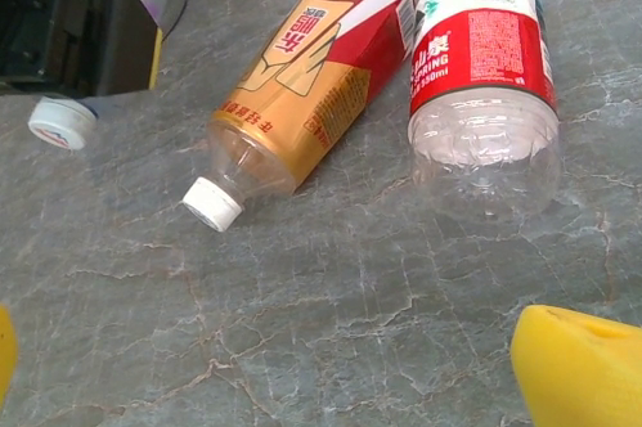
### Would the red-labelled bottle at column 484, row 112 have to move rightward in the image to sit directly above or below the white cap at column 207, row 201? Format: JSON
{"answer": "no"}

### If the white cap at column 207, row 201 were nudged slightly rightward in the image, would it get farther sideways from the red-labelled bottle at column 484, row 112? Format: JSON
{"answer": "no"}

